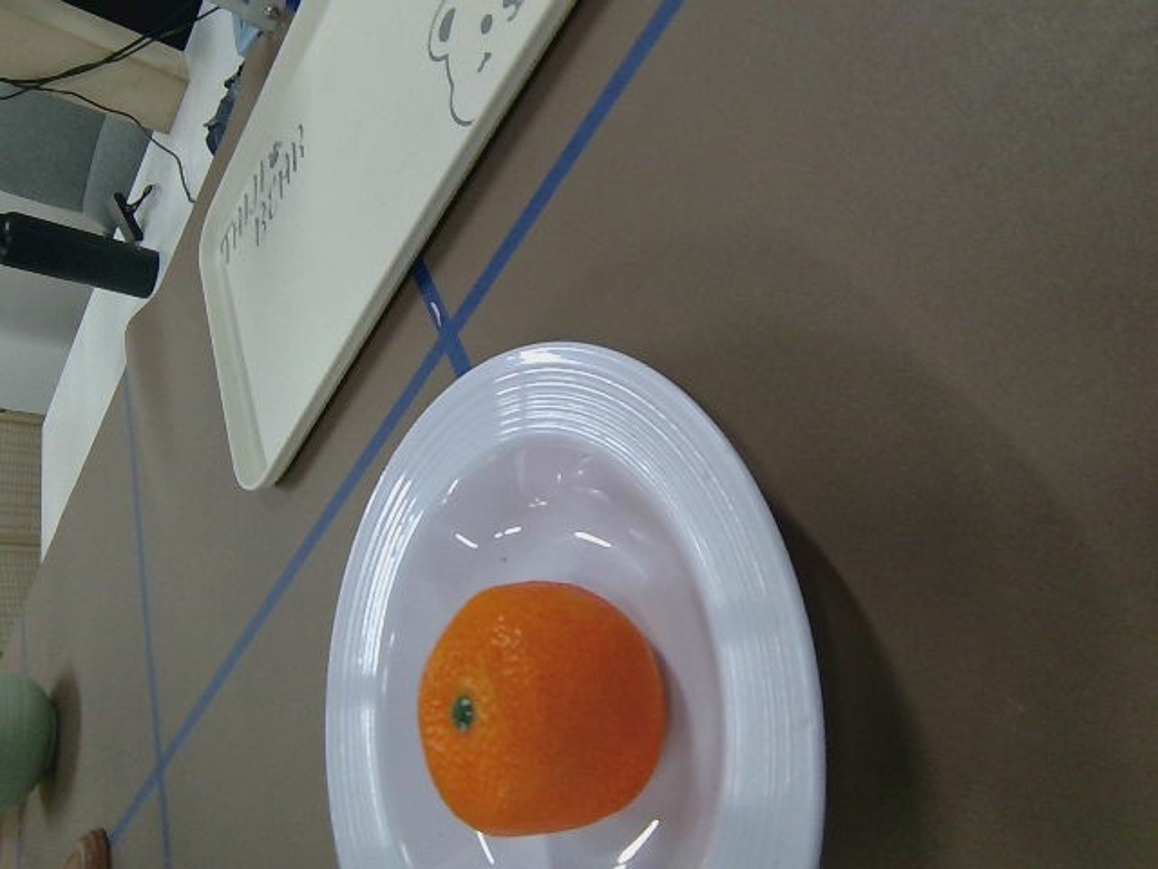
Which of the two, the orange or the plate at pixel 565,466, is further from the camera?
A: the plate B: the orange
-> A
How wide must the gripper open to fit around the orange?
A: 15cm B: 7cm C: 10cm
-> B
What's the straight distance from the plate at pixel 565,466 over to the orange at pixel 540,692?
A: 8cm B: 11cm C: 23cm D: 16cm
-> A
